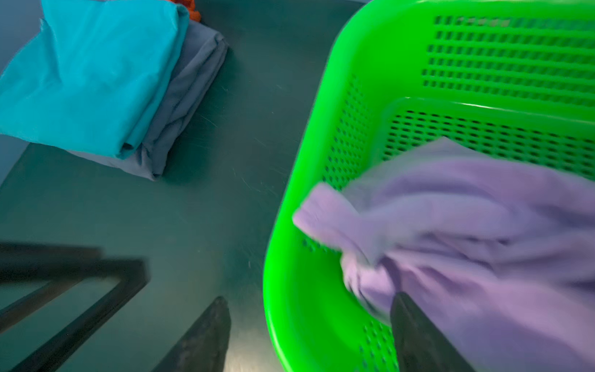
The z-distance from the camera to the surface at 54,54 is 31 cm.
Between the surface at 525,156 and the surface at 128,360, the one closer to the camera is the surface at 525,156.
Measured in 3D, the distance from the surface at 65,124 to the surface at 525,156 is 46 cm.
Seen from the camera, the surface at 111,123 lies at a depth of 26 cm.
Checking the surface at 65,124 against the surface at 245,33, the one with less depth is the surface at 65,124.
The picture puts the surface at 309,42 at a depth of 31 cm.
